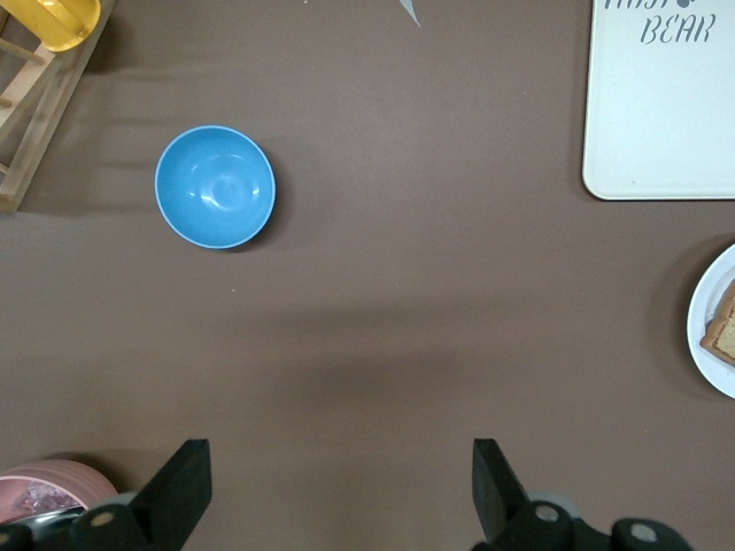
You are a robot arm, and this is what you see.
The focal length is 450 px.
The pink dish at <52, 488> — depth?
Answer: roughly 0.550 metres
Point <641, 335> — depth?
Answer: roughly 0.560 metres
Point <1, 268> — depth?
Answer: roughly 0.552 metres
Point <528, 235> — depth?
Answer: roughly 0.542 metres
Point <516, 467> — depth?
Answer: roughly 0.585 metres
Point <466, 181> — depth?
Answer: roughly 0.533 metres
